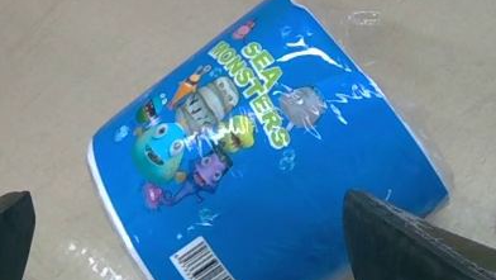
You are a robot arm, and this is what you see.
Test: the blue printed roll at <228, 159> width greater than 0.05 metres?
yes
What's the depth of the blue printed roll at <228, 159> in this frame (m)? No need to be exact.
That's 0.19 metres.
